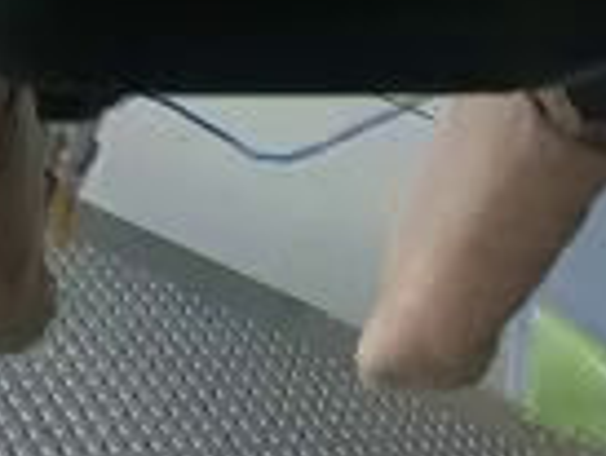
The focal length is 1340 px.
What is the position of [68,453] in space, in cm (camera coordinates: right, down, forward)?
(-12.2, 11.8, 69.3)

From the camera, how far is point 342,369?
896mm

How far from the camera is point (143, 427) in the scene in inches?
29.25

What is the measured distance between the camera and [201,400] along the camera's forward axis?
2.597ft

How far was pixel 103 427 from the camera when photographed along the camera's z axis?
28.61 inches

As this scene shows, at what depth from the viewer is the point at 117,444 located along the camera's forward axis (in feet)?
2.36

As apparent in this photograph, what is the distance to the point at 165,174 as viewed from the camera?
140.8 centimetres

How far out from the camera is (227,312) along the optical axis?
2.952ft

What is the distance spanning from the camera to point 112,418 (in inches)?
29.09

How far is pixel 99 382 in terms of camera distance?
762 mm
